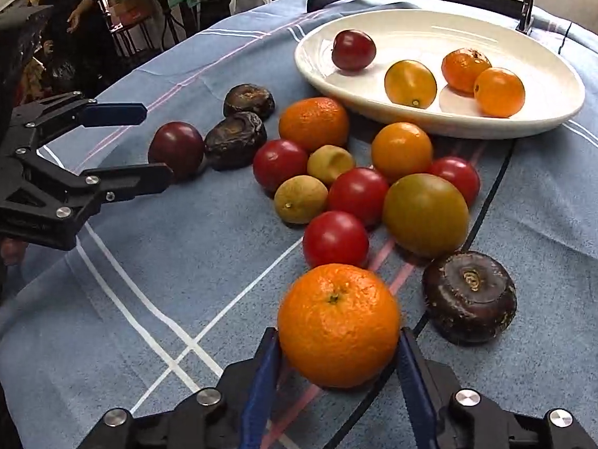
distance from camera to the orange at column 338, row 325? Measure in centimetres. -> Roughly 10.0cm.
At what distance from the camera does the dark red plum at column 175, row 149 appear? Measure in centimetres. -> Roughly 18.3cm.
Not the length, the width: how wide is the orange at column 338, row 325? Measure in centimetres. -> Roughly 4.3cm.
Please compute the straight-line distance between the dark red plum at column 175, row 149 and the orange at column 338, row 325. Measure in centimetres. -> Roughly 16.1cm.
